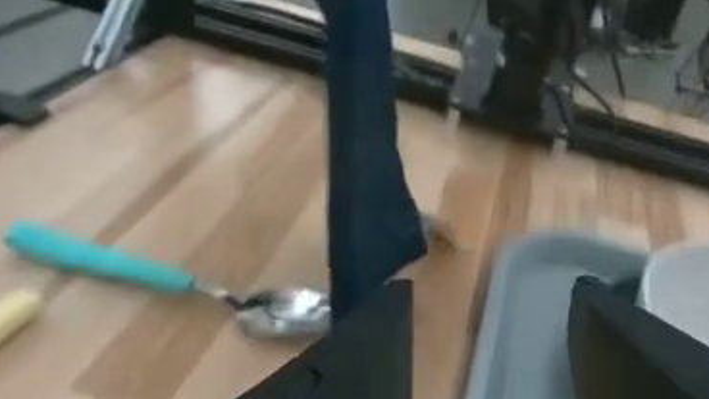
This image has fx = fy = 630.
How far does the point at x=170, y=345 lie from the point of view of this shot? 34.6 cm
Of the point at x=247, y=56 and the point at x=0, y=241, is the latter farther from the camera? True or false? false
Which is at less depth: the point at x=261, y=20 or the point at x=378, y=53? the point at x=378, y=53
